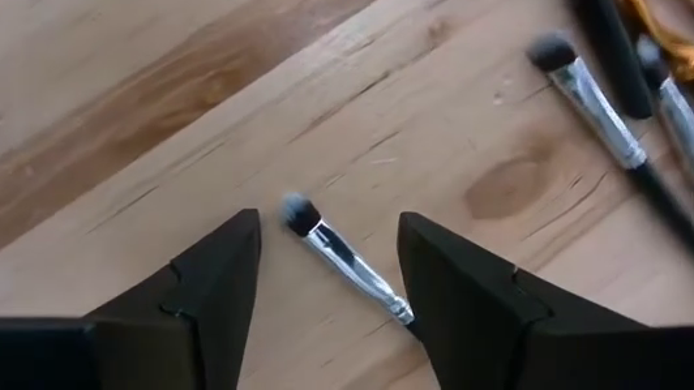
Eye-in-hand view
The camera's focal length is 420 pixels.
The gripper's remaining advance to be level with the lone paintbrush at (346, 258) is 0.5 cm.
